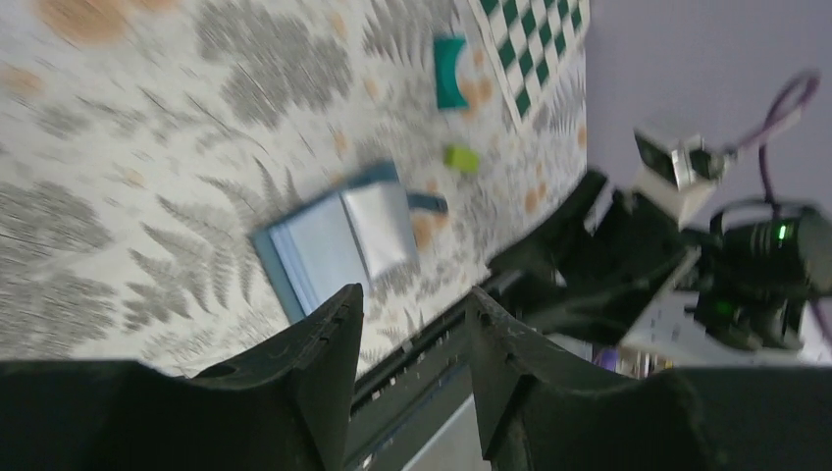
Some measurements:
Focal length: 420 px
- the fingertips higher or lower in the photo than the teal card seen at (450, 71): Lower
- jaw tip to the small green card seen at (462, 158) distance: 0.36 metres
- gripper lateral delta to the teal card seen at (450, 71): Right: 0.04 metres
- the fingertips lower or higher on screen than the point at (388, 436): Higher
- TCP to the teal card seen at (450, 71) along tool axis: 0.35 metres
